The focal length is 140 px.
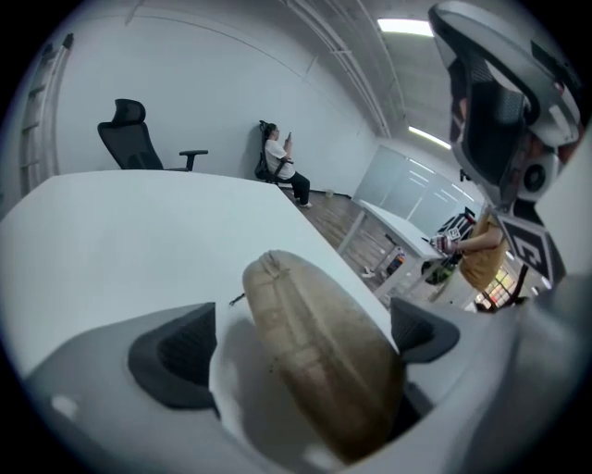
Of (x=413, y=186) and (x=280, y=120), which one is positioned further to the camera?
(x=413, y=186)

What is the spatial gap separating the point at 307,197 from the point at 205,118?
6.113 feet

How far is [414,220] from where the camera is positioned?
3.620 m

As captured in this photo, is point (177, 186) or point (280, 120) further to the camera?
point (280, 120)

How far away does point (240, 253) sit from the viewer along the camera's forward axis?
0.177 metres

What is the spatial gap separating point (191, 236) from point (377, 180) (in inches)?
201.17

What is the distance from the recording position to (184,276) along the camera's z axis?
11.9cm

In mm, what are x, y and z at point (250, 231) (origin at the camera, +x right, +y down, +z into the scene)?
(-86, -4, 220)

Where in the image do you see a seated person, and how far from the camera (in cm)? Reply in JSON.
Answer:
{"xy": [282, 166], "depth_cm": 172.2}

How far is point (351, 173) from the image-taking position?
3.920 metres

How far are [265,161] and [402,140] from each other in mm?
4486

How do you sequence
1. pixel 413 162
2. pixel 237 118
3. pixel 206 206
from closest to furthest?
pixel 206 206
pixel 237 118
pixel 413 162

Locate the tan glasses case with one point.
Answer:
[319, 370]

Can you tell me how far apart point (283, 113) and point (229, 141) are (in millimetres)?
927

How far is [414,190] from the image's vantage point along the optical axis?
3.478 m

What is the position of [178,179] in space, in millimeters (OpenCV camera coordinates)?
(-299, -134, 258)

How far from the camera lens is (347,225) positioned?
2.565 meters

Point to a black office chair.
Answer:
[130, 138]

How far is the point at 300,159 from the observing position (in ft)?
8.226

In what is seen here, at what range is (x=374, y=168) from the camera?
4146 mm
